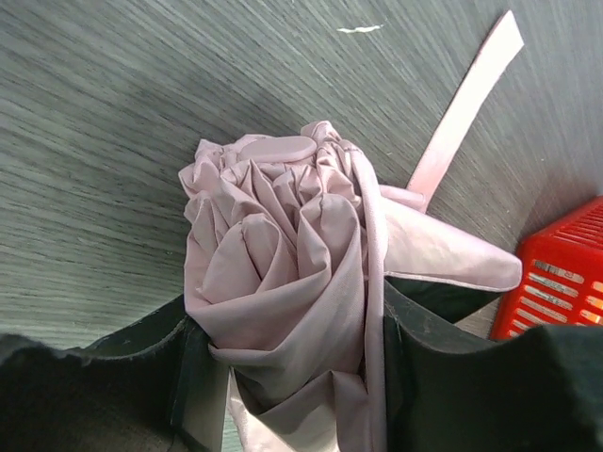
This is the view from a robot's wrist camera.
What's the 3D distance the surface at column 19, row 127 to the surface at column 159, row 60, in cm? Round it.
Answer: 4 cm
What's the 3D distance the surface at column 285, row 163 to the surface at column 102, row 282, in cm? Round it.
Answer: 7 cm
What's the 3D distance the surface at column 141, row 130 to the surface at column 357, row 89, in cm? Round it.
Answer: 9 cm
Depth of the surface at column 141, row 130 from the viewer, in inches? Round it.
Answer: 4 in
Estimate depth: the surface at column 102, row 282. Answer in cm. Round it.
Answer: 12 cm
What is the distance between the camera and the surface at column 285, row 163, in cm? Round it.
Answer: 11 cm
